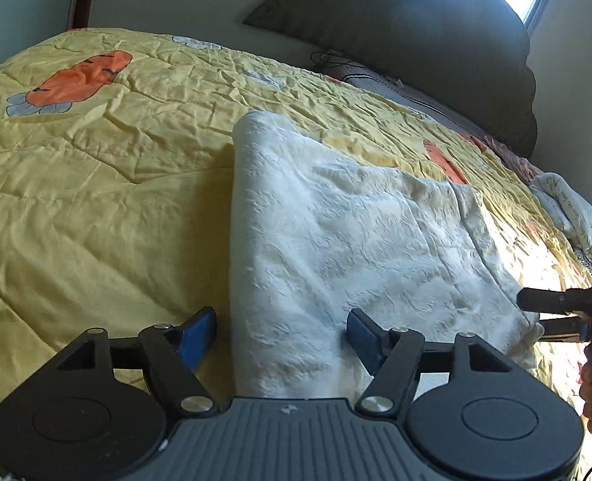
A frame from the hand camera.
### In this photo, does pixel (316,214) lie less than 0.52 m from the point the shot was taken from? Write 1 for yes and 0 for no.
1

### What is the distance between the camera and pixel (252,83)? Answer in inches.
About 16.4 in

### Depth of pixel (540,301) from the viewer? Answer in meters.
About 0.172 m

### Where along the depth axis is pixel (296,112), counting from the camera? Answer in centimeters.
About 39.3 cm

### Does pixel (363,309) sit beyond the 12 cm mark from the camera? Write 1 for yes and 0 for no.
1

